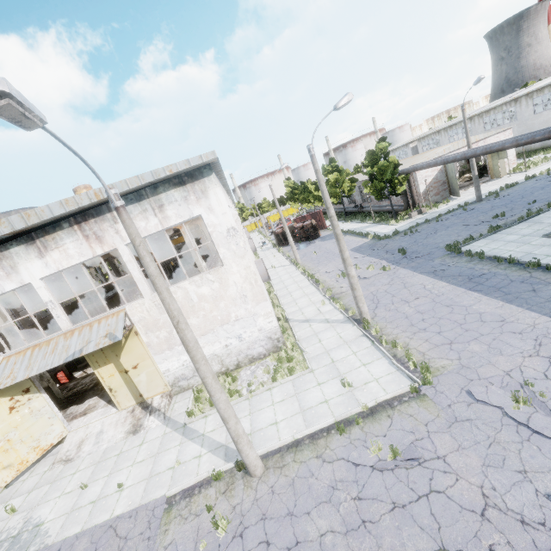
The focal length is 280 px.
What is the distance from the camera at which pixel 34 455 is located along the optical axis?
13.0 m

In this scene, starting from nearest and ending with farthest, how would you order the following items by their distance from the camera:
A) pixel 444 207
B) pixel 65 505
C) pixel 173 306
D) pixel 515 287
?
1. pixel 173 306
2. pixel 65 505
3. pixel 515 287
4. pixel 444 207

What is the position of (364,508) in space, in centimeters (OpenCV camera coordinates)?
(213, 557, 659)

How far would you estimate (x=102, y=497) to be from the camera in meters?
9.95

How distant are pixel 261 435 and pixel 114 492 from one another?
5.71 meters

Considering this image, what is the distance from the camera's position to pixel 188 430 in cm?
1158

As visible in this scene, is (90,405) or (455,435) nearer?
(455,435)

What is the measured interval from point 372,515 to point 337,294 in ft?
43.6

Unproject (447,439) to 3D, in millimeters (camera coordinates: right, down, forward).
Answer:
(4578, 4372, 7344)

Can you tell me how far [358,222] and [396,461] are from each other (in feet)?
117

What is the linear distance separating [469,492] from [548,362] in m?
5.04

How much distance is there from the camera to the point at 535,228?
16969 millimetres

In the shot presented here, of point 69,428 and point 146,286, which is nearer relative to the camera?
point 146,286

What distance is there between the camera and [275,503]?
7477 mm

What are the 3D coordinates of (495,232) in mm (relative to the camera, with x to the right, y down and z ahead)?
(14821, -2871, 18562)

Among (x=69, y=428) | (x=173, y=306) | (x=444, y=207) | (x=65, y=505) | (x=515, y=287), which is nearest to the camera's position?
(x=173, y=306)

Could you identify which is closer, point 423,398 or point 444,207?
point 423,398

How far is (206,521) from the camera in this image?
7.70 m

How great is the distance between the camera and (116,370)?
1379 centimetres

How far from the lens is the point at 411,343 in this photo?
37.5 ft

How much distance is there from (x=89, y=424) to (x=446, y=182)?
4000 centimetres

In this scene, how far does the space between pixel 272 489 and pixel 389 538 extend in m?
3.23

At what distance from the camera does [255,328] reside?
46.8 ft
